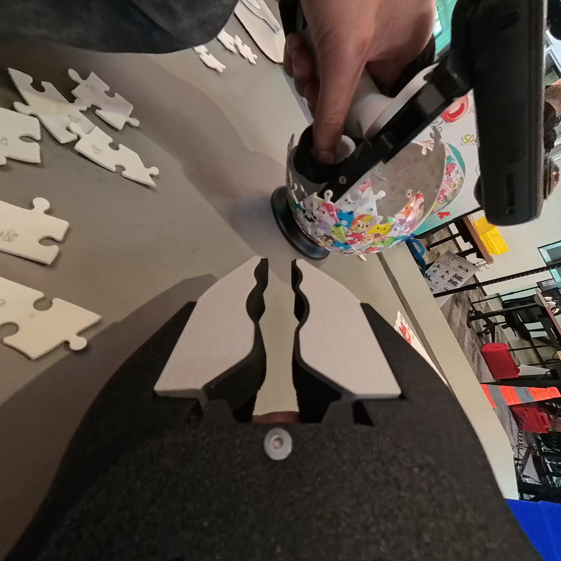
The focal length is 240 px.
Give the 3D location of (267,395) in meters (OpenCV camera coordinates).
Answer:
(-0.009, 0.076, 0.154)

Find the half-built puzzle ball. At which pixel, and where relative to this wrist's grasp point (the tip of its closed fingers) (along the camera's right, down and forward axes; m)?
[358, 221], offset (0.060, -0.035, 0.036)

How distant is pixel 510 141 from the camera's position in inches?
4.72

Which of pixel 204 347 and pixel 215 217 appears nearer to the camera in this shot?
pixel 204 347

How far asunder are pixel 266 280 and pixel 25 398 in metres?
0.104

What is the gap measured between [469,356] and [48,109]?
3.878 meters

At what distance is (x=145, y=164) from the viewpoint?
0.156 metres

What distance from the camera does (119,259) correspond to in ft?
0.411

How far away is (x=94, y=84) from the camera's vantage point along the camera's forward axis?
15.0cm

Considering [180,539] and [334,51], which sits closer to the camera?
[180,539]

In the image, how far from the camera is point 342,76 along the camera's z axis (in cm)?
13.1

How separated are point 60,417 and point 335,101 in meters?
0.205

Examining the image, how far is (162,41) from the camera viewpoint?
0.134m

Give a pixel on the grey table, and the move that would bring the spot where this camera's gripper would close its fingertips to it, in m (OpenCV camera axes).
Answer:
(170,218), offset (-0.072, -0.030, 0.011)

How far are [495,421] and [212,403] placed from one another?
25.27 inches

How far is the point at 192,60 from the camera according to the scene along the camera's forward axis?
23.2cm

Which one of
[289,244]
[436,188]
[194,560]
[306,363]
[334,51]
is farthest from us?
[289,244]

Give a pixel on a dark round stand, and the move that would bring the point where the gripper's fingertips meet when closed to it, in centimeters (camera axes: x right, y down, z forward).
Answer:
(291, 233), offset (1.1, -3.5, 8.4)

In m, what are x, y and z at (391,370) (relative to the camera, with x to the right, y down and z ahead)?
(0.032, 0.026, 0.069)

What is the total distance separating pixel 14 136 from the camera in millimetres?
112
